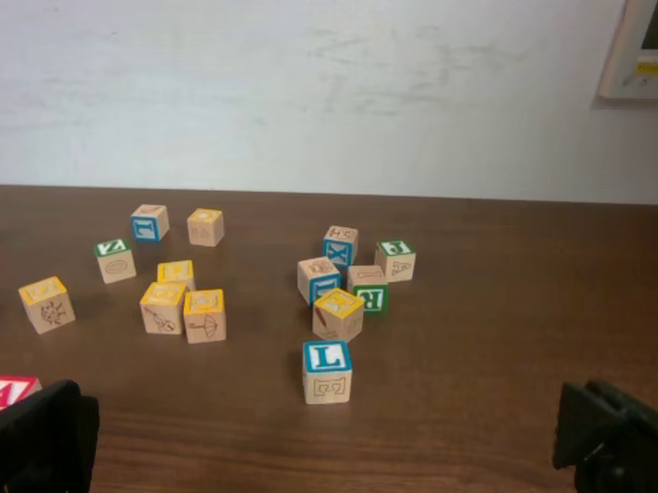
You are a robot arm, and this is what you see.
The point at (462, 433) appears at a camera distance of 293 mm.
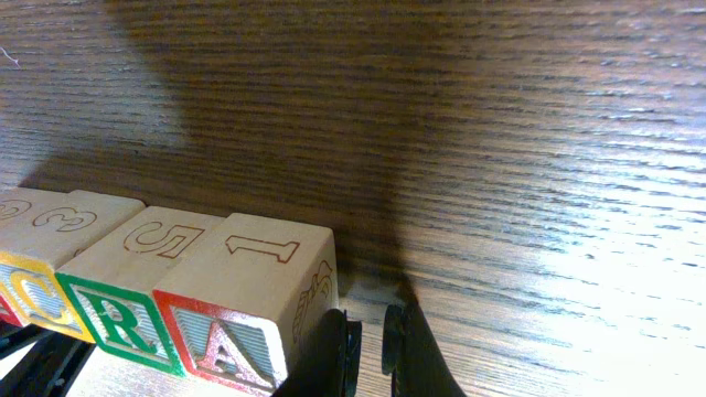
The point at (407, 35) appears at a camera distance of 63 mm.
